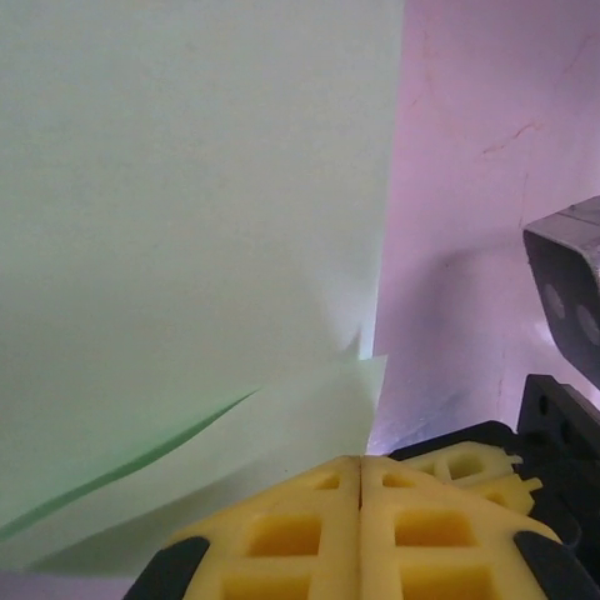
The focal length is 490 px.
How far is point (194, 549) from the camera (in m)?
0.061
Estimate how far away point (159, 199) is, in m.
0.080
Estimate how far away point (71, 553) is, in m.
0.084
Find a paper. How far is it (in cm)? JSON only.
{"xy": [306, 419], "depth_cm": 12.3}
